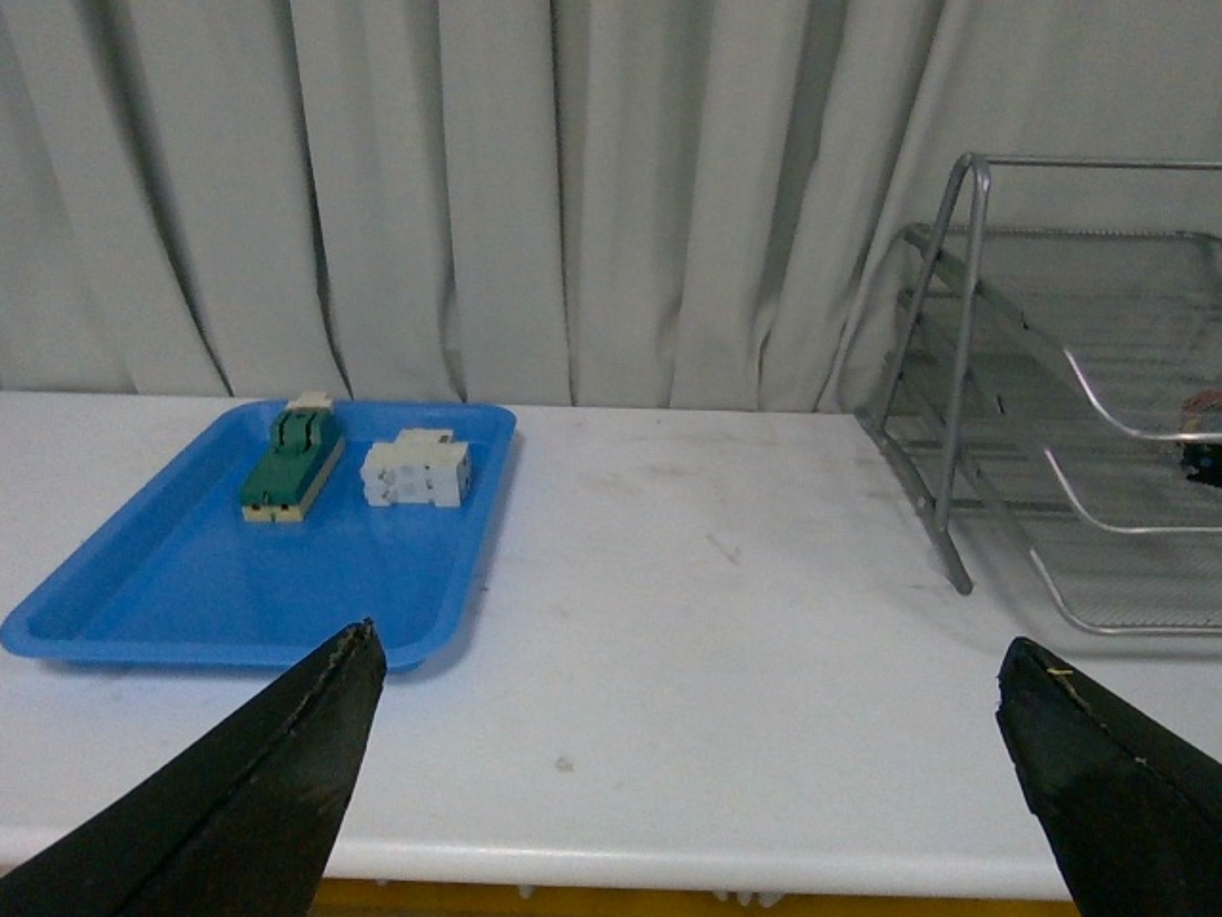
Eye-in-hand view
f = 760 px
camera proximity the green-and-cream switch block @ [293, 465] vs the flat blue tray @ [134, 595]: flat blue tray
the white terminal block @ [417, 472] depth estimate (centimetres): 59
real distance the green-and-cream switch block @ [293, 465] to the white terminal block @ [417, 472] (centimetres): 10
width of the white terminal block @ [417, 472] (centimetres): 8
